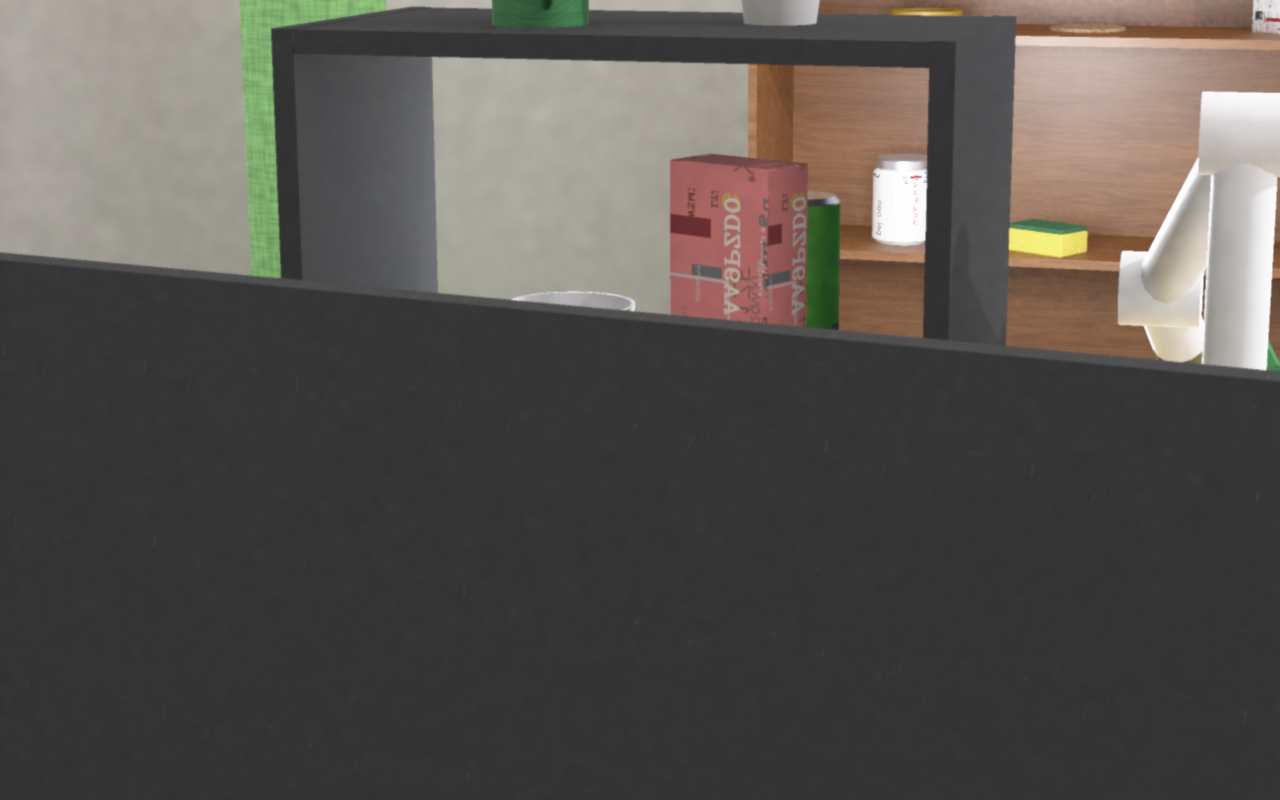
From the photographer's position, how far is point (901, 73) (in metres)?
3.197

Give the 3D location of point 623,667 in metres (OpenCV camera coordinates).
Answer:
(-0.008, 0.134, 1.171)

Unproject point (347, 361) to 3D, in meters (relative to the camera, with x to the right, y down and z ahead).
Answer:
(-0.152, -0.020, 1.211)

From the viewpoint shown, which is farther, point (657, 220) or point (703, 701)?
point (657, 220)

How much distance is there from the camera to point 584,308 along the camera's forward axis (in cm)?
115.7

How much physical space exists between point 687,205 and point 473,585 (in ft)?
1.777

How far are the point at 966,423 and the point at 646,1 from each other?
3.631m

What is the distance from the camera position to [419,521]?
1210mm

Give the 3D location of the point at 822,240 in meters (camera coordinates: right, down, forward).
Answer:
(0.139, -0.121, 1.776)

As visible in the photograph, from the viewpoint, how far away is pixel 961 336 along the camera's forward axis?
164.0 cm

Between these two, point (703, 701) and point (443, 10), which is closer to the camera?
point (703, 701)

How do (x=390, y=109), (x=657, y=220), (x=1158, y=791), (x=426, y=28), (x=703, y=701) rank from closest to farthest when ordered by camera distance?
(x=1158, y=791) → (x=703, y=701) → (x=426, y=28) → (x=390, y=109) → (x=657, y=220)

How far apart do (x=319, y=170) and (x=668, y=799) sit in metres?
0.727

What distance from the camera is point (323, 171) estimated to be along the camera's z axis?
1752 millimetres

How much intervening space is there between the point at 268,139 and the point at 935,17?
7.657 feet

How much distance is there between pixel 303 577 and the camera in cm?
125.3

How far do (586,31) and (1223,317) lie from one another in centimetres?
48.6

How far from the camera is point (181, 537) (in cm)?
128.6

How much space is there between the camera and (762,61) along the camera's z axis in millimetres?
1588

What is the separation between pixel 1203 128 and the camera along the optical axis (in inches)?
61.55

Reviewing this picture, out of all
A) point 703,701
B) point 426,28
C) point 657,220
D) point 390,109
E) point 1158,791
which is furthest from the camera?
point 657,220

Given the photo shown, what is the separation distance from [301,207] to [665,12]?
1.123ft
